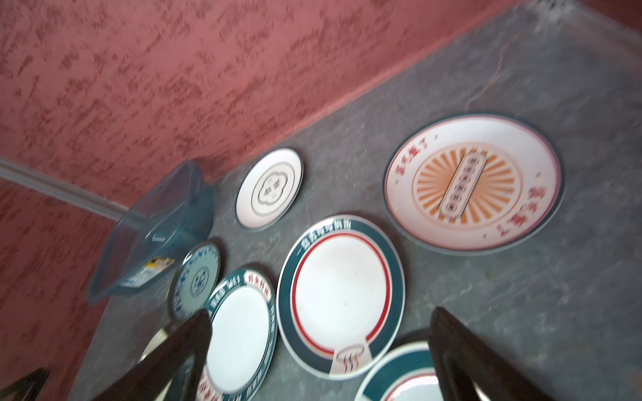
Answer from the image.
Query: Between the spot at 413,193 and the spot at 430,285, which is at greater depth? Format: JSON
Result: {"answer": "spot at 413,193"}
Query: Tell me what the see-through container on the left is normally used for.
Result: It is normally used for storing or carrying things.
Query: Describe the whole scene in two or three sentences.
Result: A number of round plates with patterned or coloured rims are spread over a dark grey surface. A see-through bluish bin stands on the left, near a mottled reddish wall. Two dark, blurry gripper fingers reach in from the bottom of the view.
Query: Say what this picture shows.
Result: Several decorated plates and a clear bluish plastic bin sit on a grey surface beside a reddish wall, with dark gripper fingers at the bottom edge.
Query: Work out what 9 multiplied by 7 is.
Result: 9 multiplied by 7 is 63.
Query: From the camera, how far is the orange sunburst plate at pixel 472,184 in m? Format: JSON
Result: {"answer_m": 0.269}
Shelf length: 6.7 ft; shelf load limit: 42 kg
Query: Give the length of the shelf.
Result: The shelf is 6.7 ft long.
